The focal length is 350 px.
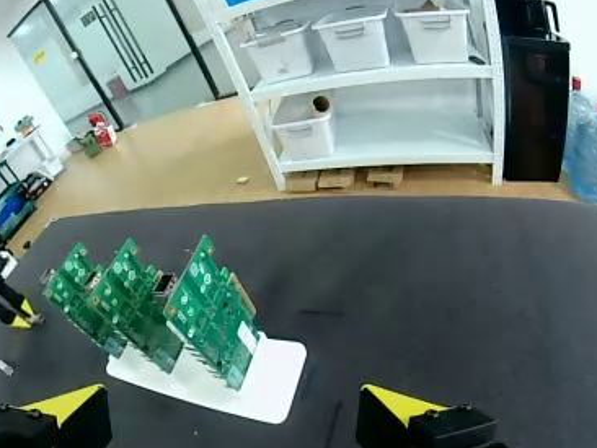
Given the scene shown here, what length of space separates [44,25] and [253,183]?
3.70 meters

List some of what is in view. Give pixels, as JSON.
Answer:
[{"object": "boards", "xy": [152, 297]}]

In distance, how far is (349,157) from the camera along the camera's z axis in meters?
1.61

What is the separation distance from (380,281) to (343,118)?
170.5 centimetres

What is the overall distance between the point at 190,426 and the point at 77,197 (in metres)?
3.25

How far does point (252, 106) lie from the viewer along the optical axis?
1541 millimetres

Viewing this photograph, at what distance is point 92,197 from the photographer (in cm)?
265.1

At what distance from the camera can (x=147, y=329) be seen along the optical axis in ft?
0.84

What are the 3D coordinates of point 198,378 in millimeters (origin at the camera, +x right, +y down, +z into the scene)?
(-94, 148, 297)

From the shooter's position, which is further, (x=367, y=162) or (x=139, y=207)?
(x=139, y=207)

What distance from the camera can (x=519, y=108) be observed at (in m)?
1.21

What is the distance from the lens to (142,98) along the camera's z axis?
361.4 cm

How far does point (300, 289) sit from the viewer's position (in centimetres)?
35.7

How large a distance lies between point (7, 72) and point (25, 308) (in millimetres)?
4751

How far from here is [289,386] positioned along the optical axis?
10.64 inches

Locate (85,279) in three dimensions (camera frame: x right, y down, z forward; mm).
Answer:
(-197, 48, 275)

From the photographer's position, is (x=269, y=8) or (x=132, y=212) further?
(x=269, y=8)

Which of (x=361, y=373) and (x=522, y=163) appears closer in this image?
(x=361, y=373)
